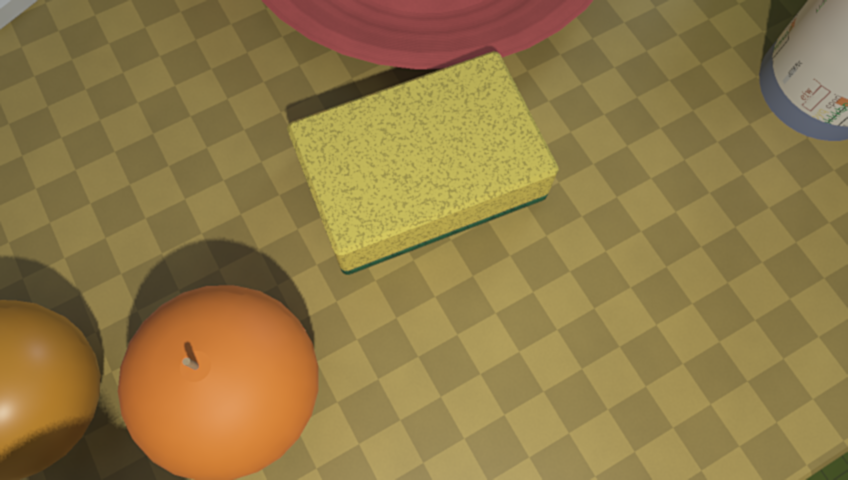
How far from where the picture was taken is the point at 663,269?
328 millimetres

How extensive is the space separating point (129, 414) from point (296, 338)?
0.064m

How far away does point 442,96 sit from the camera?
0.321 meters

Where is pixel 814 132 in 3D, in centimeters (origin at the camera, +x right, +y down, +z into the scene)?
(19.3, -5.3, 34.7)

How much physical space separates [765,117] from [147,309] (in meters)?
0.315

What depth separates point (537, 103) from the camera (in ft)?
1.173

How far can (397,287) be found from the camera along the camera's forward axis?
0.325 m

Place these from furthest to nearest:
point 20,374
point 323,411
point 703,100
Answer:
point 703,100 → point 323,411 → point 20,374

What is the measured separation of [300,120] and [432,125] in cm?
6.0

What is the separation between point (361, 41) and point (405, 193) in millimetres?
92

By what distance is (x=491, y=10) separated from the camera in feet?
1.205

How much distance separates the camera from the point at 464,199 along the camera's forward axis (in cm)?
30.5

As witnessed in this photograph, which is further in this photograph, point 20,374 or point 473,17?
point 473,17

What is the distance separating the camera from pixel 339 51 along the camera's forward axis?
1.120 feet

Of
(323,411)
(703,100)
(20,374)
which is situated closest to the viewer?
(20,374)

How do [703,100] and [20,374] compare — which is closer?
[20,374]

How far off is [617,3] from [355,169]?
17.9 centimetres

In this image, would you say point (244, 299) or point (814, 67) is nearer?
point (244, 299)

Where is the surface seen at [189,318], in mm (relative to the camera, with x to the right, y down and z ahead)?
(-85, 28, 253)

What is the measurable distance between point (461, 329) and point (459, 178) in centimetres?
6.8

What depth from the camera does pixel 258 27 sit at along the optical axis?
1.221 ft

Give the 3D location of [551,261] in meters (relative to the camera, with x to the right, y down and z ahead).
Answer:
(0.060, 0.010, 0.330)

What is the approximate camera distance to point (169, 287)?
325 millimetres
